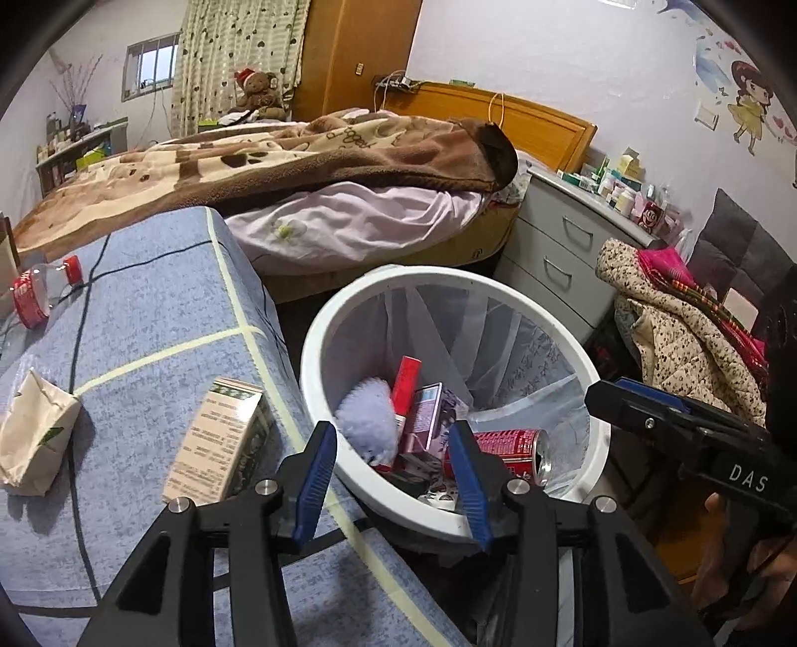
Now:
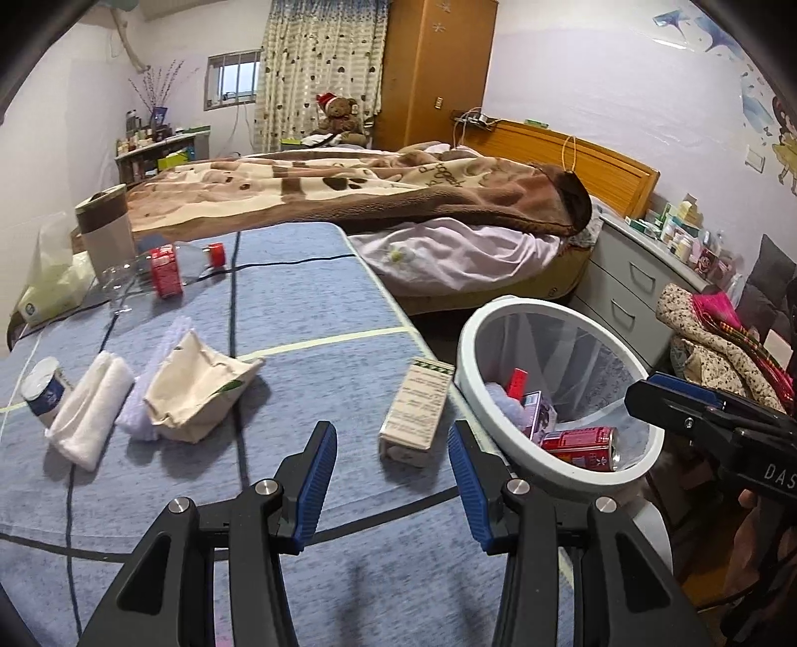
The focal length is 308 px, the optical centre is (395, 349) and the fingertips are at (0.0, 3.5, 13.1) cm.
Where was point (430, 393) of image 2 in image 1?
[222, 436]
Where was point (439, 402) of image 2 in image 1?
[232, 448]
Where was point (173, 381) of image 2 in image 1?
[17, 432]
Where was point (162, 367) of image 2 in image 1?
[6, 418]
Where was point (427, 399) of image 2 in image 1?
[217, 445]
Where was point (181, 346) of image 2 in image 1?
[21, 390]
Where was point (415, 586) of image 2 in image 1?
out of view
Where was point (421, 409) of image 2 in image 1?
[208, 461]
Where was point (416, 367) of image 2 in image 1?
[214, 395]
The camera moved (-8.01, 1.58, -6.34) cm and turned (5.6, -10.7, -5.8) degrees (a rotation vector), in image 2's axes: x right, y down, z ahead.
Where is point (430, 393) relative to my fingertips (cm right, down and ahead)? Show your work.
Match in image 1: (222, 436)
Lens distortion: too large to triangulate
Estimated depth ~ 19.0 cm
Right of the camera = (x - centre x) * depth / focal length = (430 - 395) * 19.0 / 308 = 2.2 cm
Down from the camera = (y - centre y) * depth / focal length = (393 - 349) * 19.0 / 308 = 2.7 cm
From the fingertips = (right, down, depth) - fingertips = (2.2, 2.7, 19.0) - (0.0, 3.5, 13.1) = (2.2, -0.8, 5.9) cm
If I closed now, would that point be between the fingertips? no
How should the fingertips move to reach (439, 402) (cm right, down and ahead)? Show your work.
Match in image 1: (232, 448)
Lens distortion: too large to triangulate
Estimated depth ~ 18.5 cm
Right of the camera = (x - centre x) * depth / focal length = (439 - 395) * 18.5 / 308 = 2.6 cm
Down from the camera = (y - centre y) * depth / focal length = (402 - 349) * 18.5 / 308 = 3.2 cm
From the fingertips = (right, down, depth) - fingertips = (2.6, 3.2, 18.5) - (0.0, 3.5, 13.1) = (2.6, -0.3, 5.4) cm
If I closed now, would that point be between the fingertips? no
